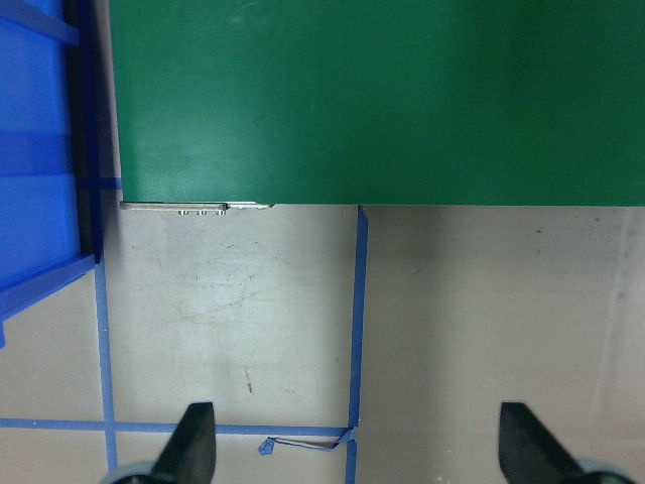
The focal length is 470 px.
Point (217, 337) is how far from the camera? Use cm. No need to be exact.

Approximately 44 centimetres.

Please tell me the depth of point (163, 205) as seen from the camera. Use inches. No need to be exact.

About 14 inches.

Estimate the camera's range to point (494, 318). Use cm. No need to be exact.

Roughly 44 centimetres.

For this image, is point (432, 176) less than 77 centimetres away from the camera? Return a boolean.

True

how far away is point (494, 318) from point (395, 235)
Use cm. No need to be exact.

12 centimetres

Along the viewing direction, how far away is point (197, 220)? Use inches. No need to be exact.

Somewhere near 17 inches.

